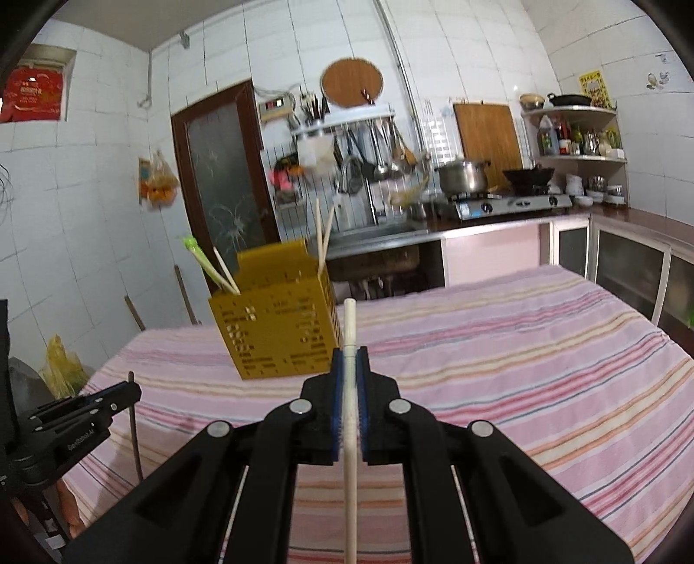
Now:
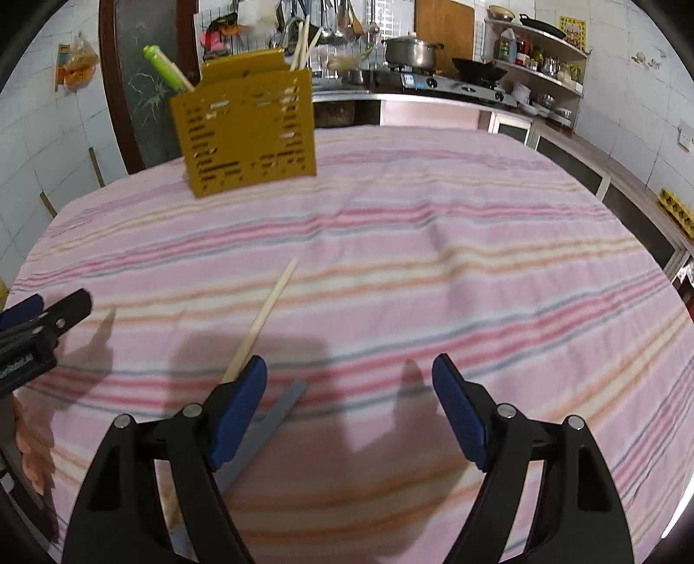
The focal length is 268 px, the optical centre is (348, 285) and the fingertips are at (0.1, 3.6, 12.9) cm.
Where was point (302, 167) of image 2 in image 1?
[328, 365]
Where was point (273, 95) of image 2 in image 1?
[291, 304]
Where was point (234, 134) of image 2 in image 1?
[264, 335]
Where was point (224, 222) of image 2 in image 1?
[256, 415]
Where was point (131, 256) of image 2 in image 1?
[186, 420]
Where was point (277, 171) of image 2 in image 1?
[307, 367]
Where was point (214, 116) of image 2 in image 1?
[246, 320]
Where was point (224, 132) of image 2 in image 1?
[255, 334]
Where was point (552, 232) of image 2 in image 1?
[572, 418]
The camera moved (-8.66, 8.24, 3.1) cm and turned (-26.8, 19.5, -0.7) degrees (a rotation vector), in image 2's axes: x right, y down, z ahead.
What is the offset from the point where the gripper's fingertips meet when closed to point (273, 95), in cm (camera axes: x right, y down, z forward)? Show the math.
Match in image 1: (291, 304)
Lens distortion: too large to triangulate
Depth ≈ 21.6 cm
Right of the camera ≈ -7.7 cm
Down from the camera ≈ -19.5 cm
Offset = (right, down, depth) - fingertips = (-7.7, -19.5, 21.6) - (0.1, 3.6, 12.9) = (-7.8, -23.1, 8.7) cm
Between the fingers? no
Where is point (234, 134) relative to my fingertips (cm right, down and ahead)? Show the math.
Match in image 1: (264, 335)
Lens distortion: too large to triangulate
Depth ≈ 23.5 cm
Right of the camera ≈ -12.1 cm
Down from the camera ≈ -16.2 cm
Offset = (right, down, depth) - fingertips = (-12.1, -16.2, 23.5) - (0.1, 3.6, 12.9) = (-12.2, -19.8, 10.6) cm
Between the fingers? no
